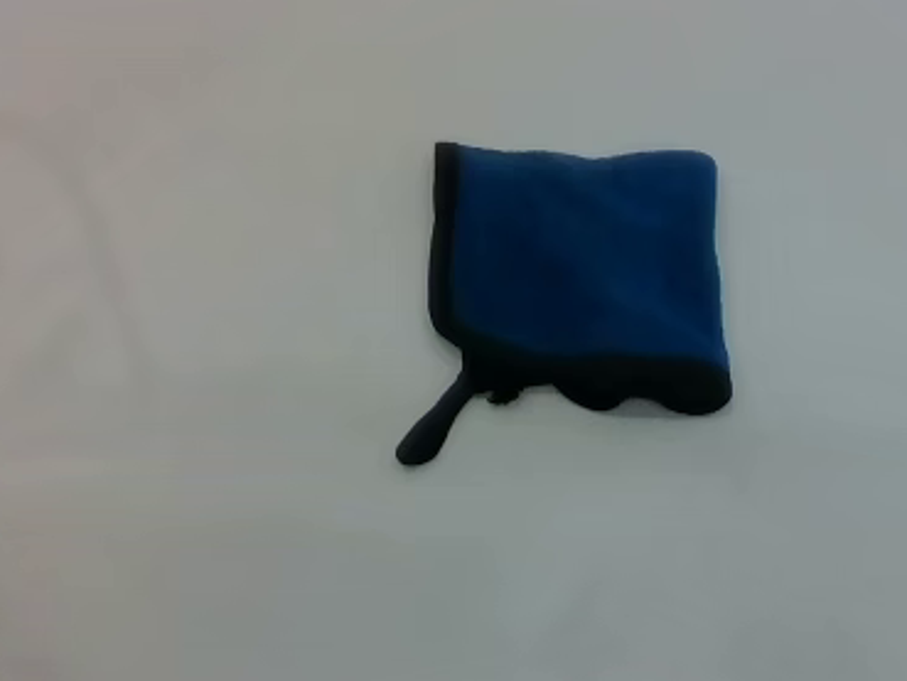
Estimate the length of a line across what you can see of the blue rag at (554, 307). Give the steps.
True size ≈ 11.2 cm
Edges: (428, 304), (720, 313)
Size in pixels = √((720 − 428)² + (313 − 304)²) = 292 px
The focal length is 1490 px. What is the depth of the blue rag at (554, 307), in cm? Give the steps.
Distance = focal length × true size / size in pixels = 1490 × 11.2 / 292 = 57.2 cm
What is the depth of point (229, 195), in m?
0.595
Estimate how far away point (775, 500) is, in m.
0.543
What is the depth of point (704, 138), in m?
0.617
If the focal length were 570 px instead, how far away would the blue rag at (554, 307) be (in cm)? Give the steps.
Distance = focal length × true size / size in pixels = 570 × 11.2 / 292 = 21.9 cm
